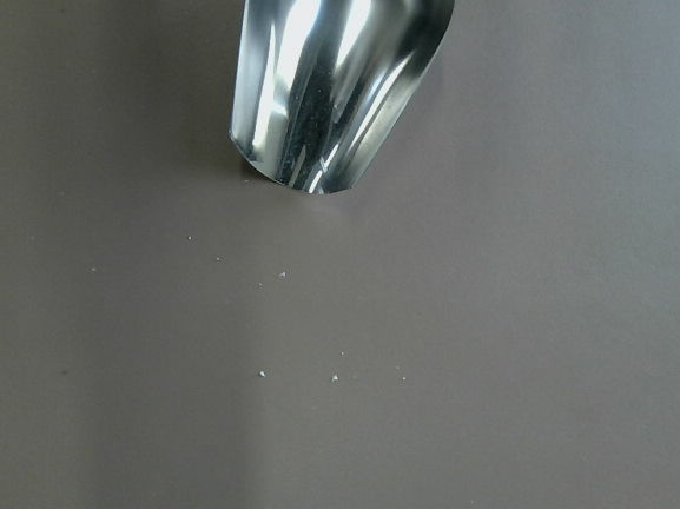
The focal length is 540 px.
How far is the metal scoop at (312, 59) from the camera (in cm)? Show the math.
True size ≈ 8.9 cm
Opposite edges: (239, 49), (422, 74)
Apparent size = √((422 − 239)² + (74 − 49)²) = 185 px
Distance from the camera = focal length × true size / apparent size = 540 × 8.9 / 185 = 26.0 cm
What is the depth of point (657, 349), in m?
0.301
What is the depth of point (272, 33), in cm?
26.3
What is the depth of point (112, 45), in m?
0.288
